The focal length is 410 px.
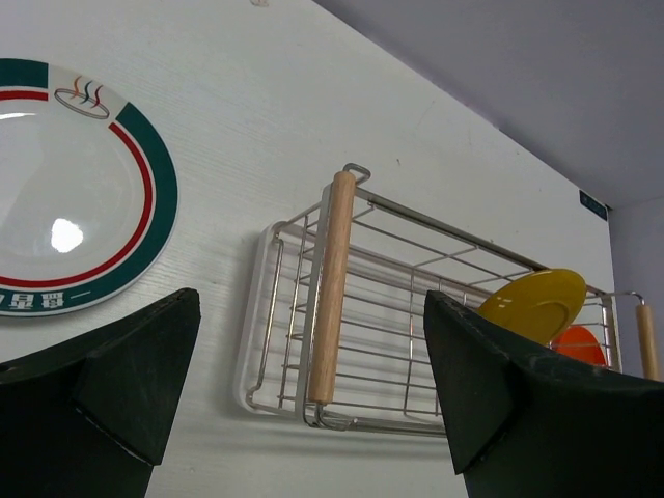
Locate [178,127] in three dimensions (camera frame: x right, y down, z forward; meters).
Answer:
(-0.143, -0.124, 0.400)

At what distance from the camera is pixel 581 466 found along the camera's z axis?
0.198 feet

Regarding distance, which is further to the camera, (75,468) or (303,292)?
(303,292)

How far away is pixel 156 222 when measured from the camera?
34.5 cm

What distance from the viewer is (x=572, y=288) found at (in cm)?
43.4

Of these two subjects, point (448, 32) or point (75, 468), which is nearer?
point (75, 468)

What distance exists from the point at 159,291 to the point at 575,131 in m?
0.72

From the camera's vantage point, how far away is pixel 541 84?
0.63 metres

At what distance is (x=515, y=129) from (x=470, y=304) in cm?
36.3

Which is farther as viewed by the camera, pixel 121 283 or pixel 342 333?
pixel 342 333

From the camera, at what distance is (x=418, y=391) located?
1.573 feet

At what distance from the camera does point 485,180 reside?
0.65m

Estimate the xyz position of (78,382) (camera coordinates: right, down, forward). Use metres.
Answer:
(-0.047, 0.025, 0.078)

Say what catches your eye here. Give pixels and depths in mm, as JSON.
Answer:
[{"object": "dish rack", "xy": [415, 301], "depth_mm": 506}]

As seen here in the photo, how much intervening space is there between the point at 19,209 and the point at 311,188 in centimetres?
27.5

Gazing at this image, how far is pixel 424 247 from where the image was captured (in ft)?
1.67

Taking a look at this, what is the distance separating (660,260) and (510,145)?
0.41 metres

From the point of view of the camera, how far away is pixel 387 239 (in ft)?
1.69
